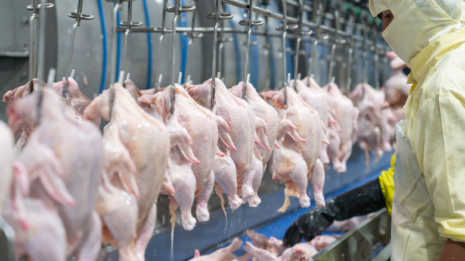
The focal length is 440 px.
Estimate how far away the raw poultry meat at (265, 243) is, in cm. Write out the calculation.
Edges: (246, 231), (285, 248)
Real size ≈ 29.3 cm
Apparent size = √((285 - 246)² + (248 - 231)²) = 43 px
Depth = focal length · real size / apparent size = 440 · 29.3 / 43 = 299.8 cm
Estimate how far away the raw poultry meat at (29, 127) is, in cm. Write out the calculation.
Edges: (31, 80), (15, 140)
Real size ≈ 22.0 cm
Apparent size = √((31 - 15)² + (140 - 80)²) = 62 px
Depth = focal length · real size / apparent size = 440 · 22.0 / 62 = 156.1 cm
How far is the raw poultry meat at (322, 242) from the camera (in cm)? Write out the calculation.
Edges: (316, 250), (338, 235)
Real size ≈ 18.6 cm
Apparent size = √((338 - 316)² + (250 - 235)²) = 27 px
Depth = focal length · real size / apparent size = 440 · 18.6 / 27 = 303.1 cm
